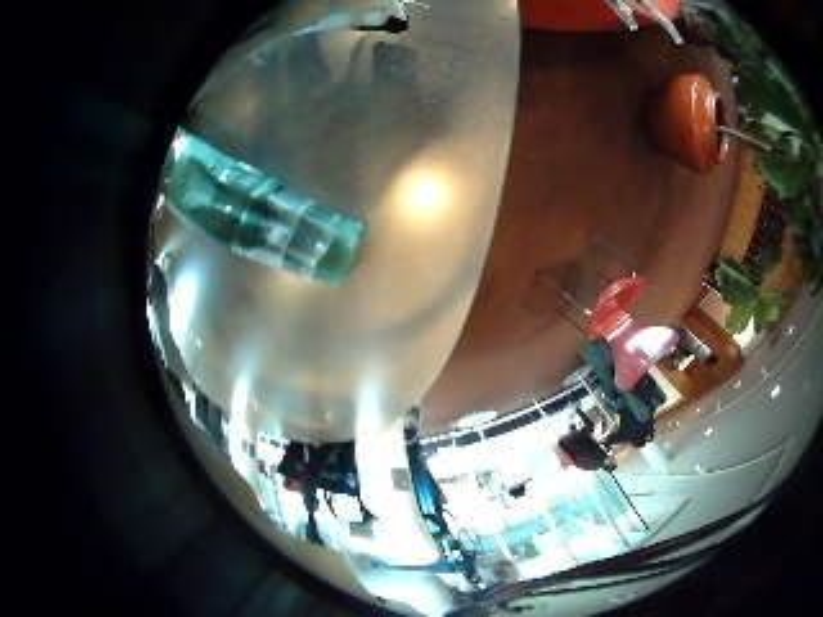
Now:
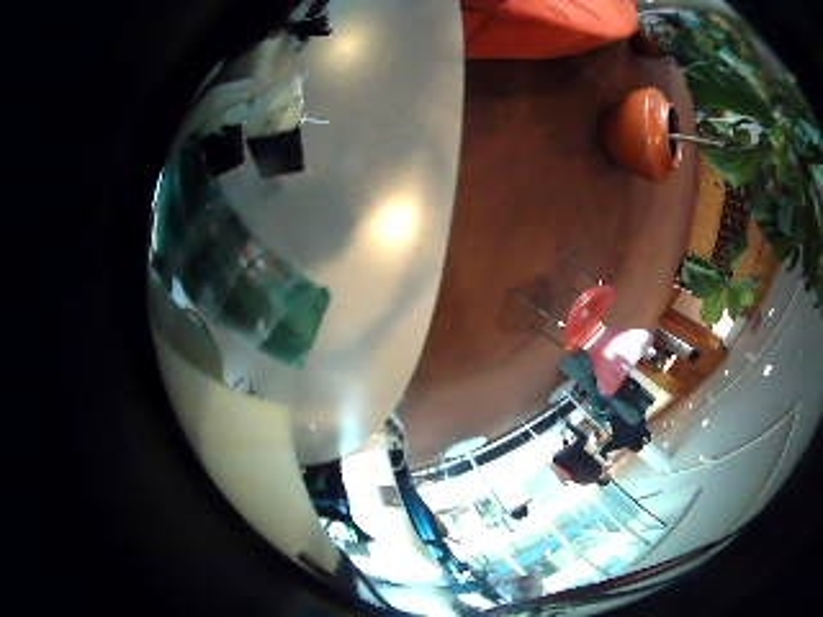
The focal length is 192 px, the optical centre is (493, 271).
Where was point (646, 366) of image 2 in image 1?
[664, 363]
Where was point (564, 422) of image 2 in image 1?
[574, 407]
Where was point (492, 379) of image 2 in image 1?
[510, 356]
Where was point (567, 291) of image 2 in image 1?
[595, 277]
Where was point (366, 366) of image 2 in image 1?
[390, 366]
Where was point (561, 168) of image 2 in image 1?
[603, 146]
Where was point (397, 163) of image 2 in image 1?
[437, 120]
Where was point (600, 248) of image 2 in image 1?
[635, 235]
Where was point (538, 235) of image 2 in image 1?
[573, 215]
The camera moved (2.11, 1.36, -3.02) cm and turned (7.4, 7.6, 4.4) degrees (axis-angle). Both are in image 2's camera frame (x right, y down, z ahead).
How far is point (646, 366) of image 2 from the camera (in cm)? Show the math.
In image 1: (664, 363)
Lens distortion: too large to triangulate
Depth ≈ 446.4 cm
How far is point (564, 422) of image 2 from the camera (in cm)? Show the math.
In image 1: (574, 407)
Lens distortion: too large to triangulate
Depth ≈ 252.4 cm
